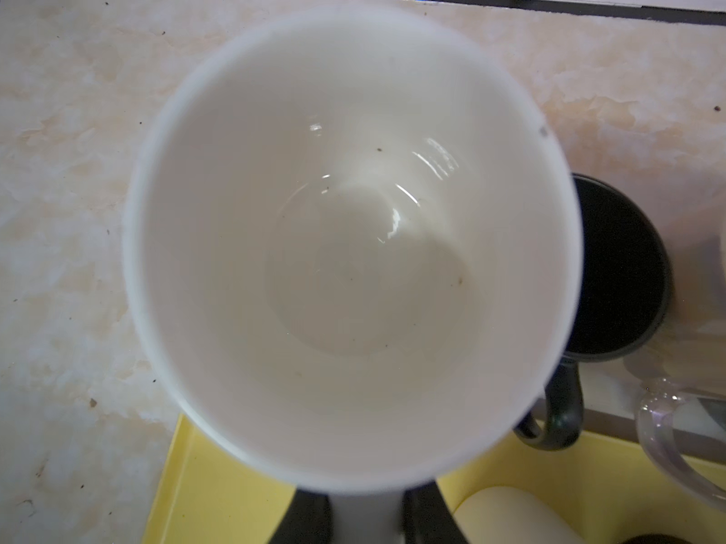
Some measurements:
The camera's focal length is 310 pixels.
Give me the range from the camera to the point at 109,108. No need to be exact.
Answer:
around 30 cm
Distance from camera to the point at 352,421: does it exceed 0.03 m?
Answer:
yes
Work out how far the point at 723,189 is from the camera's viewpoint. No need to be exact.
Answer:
around 23 cm
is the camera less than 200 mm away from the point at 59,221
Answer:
no
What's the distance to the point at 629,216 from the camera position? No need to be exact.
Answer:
around 14 cm
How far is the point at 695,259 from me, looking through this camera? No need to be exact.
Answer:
around 12 cm
